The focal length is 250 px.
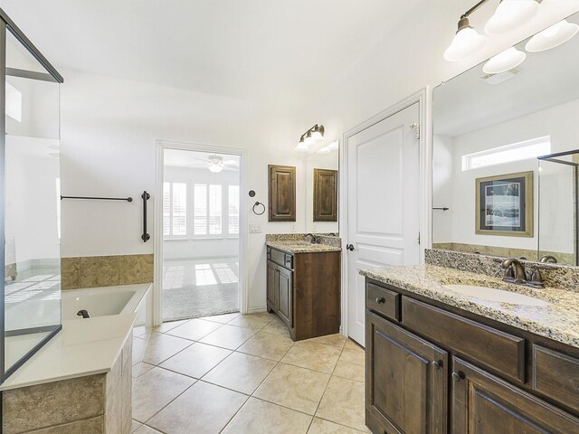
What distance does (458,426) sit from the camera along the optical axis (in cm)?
94

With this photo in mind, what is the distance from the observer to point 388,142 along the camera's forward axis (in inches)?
83.1

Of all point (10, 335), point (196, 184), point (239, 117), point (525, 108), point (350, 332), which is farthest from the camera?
point (196, 184)

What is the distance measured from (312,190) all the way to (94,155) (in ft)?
8.27

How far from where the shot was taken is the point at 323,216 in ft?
10.6

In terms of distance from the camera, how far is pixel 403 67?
6.40ft

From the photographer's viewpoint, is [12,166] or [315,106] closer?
[12,166]

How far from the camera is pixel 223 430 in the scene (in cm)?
146

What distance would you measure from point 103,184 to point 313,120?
260 cm

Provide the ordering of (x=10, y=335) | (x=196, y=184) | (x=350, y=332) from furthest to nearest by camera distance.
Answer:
1. (x=196, y=184)
2. (x=350, y=332)
3. (x=10, y=335)

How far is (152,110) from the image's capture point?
2918 millimetres

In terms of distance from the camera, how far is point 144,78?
9.16 feet

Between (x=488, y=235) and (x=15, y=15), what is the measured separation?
3587mm

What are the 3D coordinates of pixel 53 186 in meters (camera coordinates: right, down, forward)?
(-1.30, -0.17, 1.40)

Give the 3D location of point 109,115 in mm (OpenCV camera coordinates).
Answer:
(-1950, -1100, 2754)

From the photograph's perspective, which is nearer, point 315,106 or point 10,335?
point 10,335

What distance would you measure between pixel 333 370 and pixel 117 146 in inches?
122

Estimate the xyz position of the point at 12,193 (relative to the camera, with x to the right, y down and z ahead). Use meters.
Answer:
(-1.13, -0.09, 1.04)

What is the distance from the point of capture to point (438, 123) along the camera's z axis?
1680 millimetres

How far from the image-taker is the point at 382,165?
2184 mm

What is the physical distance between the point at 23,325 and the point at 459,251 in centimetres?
223

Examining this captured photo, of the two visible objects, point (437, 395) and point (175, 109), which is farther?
point (175, 109)

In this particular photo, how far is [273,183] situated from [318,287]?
1481 millimetres
